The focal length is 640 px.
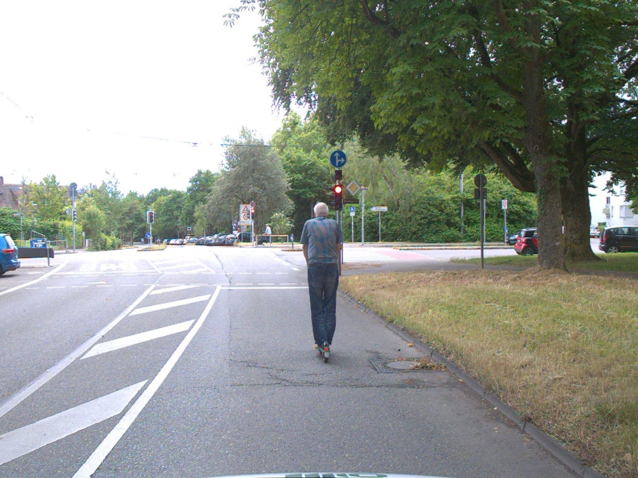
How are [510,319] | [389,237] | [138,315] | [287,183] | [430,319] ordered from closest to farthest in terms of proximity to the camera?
[510,319], [430,319], [138,315], [389,237], [287,183]

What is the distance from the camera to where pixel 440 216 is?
2114 inches

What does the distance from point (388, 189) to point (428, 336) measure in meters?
51.5

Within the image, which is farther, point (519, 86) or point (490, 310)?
point (519, 86)

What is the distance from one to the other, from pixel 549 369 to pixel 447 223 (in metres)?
50.1

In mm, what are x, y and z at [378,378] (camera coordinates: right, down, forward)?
(646, 1455, 7054)

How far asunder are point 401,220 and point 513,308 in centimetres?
4521

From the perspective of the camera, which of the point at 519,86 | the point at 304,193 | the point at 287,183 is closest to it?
the point at 519,86

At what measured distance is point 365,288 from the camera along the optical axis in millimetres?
15569

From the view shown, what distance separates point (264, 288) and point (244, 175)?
45.8 m

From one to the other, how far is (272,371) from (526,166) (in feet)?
63.9

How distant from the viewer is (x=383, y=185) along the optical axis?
68034mm

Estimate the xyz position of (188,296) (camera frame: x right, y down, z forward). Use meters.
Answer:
(-3.27, 1.37, 16.09)

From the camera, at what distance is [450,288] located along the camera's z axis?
511 inches

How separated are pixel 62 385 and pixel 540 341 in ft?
16.9

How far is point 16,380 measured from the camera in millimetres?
6800

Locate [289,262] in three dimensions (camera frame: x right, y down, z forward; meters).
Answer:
(-1.47, 1.09, 31.71)

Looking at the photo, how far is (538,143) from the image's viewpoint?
1547 centimetres

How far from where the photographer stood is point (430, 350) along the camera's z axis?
27.8 feet

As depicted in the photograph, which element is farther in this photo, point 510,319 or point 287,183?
point 287,183

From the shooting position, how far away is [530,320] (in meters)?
8.75

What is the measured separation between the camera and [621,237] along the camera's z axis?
35.8m
